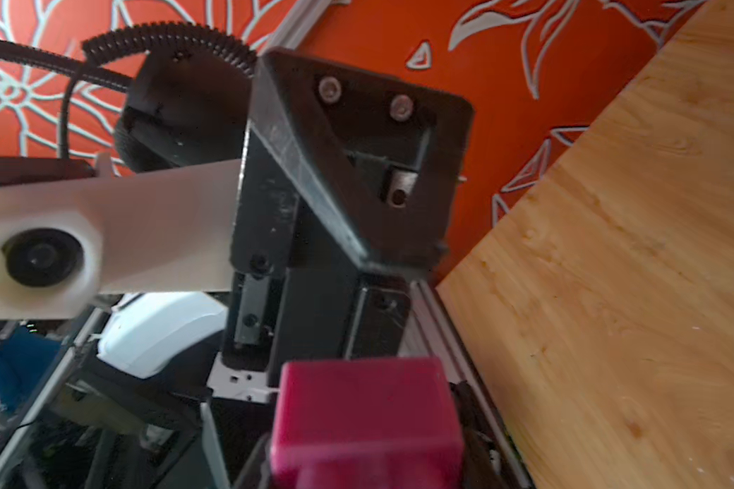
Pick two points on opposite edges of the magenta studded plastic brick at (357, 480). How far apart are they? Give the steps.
Actual span ~ 2.9 cm
Endpoints: (276, 484), (459, 476)
Span in pixels = sqrt((459 - 276)**2 + (484 - 476)**2) = 183 px
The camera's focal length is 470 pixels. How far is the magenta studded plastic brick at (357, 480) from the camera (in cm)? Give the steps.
Distance from the camera = focal length * actual span / span in pixels = 470 * 2.9 / 183 = 7.4 cm
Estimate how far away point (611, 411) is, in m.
0.480
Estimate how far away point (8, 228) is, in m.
0.133
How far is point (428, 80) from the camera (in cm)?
70.2
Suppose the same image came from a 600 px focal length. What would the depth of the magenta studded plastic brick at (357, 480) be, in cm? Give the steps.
Distance from the camera = focal length * actual span / span in pixels = 600 * 2.9 / 183 = 9.5 cm
